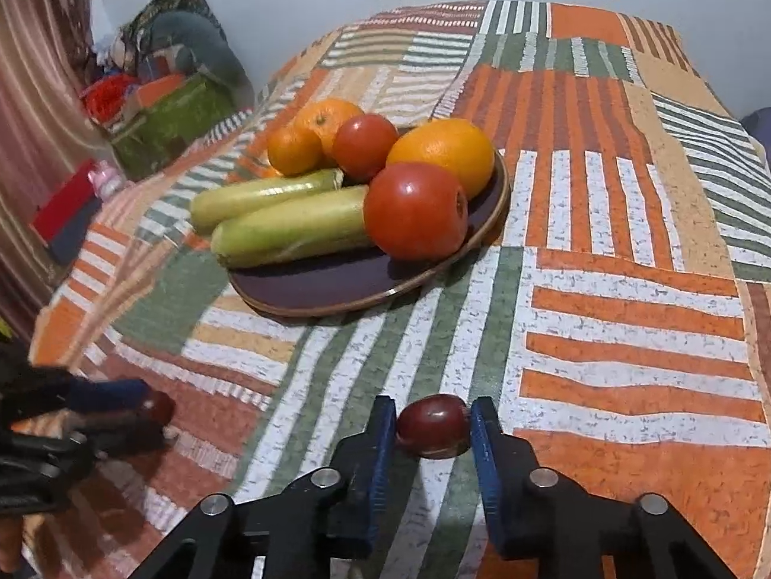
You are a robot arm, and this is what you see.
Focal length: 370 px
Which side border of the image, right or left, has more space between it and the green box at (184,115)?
Right
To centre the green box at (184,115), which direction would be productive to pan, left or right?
Left
